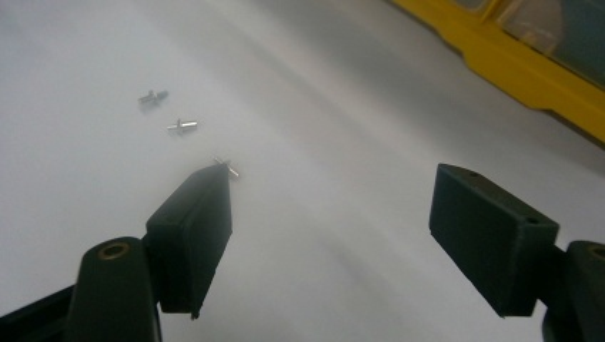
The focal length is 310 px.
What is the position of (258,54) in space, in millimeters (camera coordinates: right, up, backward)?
(-30, 81, -216)

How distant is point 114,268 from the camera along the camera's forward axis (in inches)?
2.33

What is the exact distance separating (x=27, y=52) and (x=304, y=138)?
201mm

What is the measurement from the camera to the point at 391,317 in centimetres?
15.1

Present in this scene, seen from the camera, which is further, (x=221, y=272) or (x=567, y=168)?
(x=567, y=168)

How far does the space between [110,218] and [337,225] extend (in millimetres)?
122

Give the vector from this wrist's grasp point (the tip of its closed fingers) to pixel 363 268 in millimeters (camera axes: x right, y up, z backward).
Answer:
(23, -44, -47)

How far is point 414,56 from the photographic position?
0.716ft

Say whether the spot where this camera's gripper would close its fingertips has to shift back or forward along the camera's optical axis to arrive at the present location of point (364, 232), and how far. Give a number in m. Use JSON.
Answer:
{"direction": "forward", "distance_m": 0.055}

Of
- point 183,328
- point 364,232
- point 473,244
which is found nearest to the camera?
point 473,244

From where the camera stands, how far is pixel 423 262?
16.1 cm

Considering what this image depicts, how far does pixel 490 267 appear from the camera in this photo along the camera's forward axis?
7.4 centimetres

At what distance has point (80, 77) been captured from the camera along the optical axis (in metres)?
0.204

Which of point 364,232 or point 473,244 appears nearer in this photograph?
point 473,244

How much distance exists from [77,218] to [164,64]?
0.366ft

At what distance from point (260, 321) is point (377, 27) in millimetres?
210

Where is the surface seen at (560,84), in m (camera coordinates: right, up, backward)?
(0.151, 0.050, -0.180)

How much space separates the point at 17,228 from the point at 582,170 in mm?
321

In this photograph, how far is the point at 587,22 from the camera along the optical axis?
16.3cm

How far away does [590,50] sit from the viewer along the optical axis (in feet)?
0.559

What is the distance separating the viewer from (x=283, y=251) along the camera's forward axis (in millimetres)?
162

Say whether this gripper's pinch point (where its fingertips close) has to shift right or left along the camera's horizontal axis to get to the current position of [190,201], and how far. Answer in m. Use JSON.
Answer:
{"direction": "left", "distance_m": 0.036}

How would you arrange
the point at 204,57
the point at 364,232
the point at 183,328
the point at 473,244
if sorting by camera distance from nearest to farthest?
the point at 473,244 → the point at 183,328 → the point at 364,232 → the point at 204,57

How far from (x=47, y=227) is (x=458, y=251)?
0.195 meters

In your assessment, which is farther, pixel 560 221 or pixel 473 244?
pixel 560 221

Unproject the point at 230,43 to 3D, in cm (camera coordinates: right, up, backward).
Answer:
(-5.1, 9.1, -22.0)

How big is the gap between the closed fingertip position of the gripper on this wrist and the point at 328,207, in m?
0.062
